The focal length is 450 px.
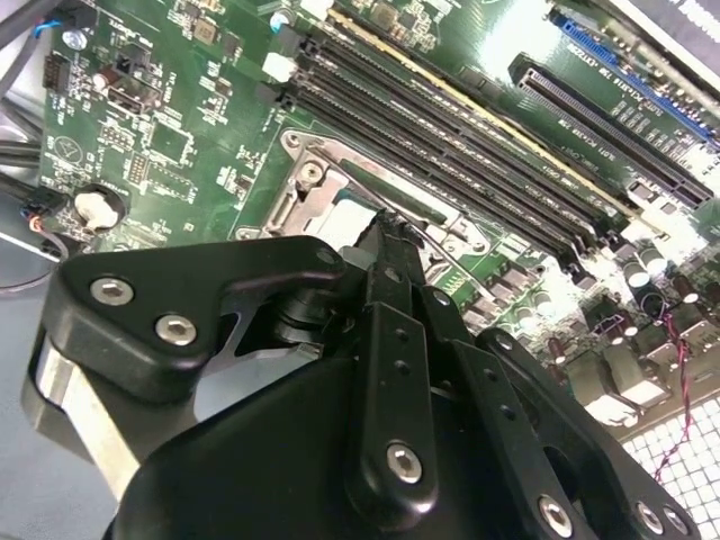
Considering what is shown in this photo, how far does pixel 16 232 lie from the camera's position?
0.735ft

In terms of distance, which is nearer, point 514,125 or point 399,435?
point 399,435

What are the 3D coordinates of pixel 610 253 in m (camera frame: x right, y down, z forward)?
(0.104, -0.006, 0.183)

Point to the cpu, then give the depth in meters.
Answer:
[350,212], 0.190 meters

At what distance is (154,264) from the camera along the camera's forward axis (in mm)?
80

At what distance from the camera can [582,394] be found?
0.226 metres

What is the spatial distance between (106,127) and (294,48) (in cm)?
9.7

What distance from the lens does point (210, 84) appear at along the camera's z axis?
17.1 centimetres

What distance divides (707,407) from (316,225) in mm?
191

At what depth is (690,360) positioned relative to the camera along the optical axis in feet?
0.685

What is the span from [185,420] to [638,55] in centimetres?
11.0

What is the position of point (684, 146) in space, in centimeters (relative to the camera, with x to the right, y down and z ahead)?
(12.2, -4.5, 16.5)

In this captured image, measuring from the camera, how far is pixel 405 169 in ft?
0.590

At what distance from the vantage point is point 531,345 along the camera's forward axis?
238 mm

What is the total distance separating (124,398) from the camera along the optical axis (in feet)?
0.220

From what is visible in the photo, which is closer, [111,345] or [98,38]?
[111,345]

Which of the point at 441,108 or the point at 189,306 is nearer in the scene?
the point at 189,306

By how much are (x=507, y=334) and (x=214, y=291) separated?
0.264 feet
